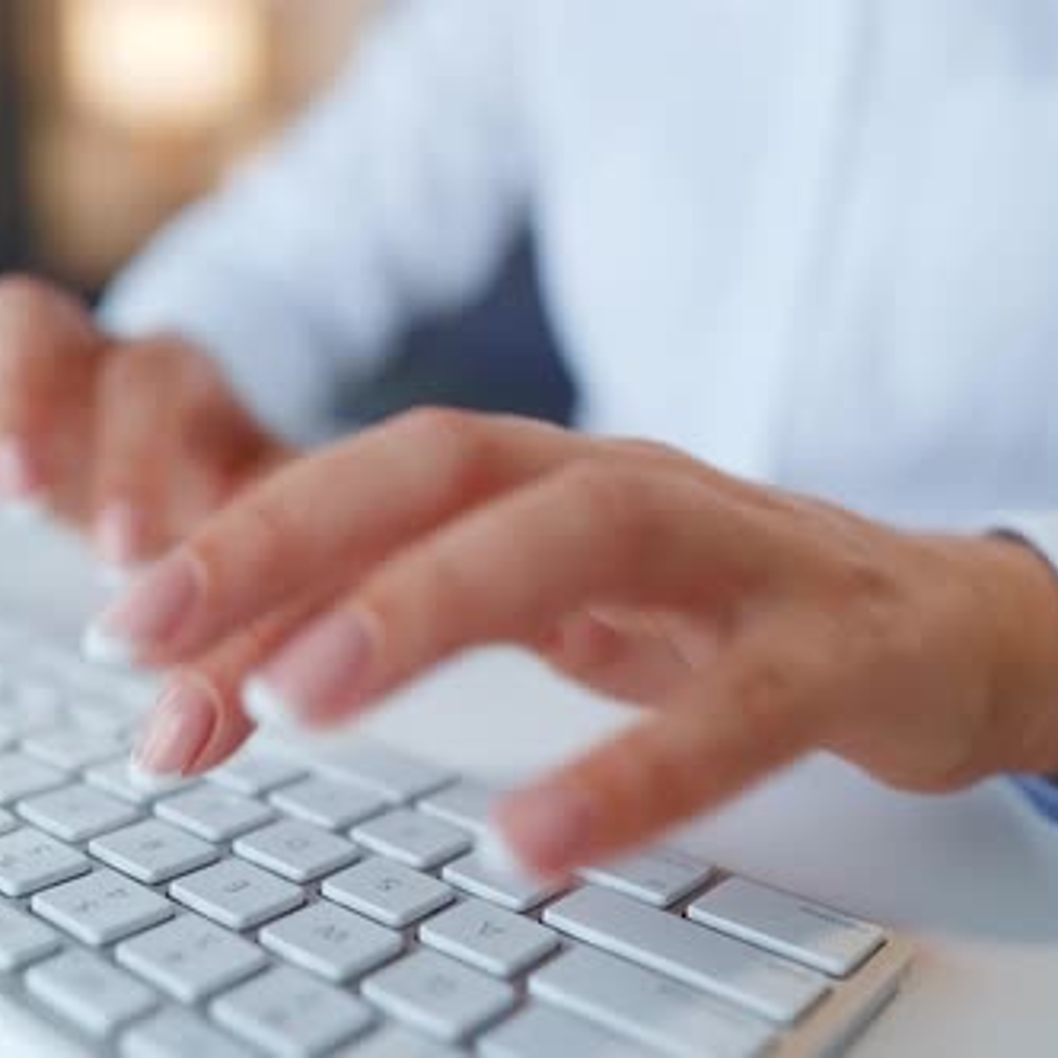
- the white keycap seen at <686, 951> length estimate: 2.7 cm.
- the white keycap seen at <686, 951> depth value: 15.8 cm.
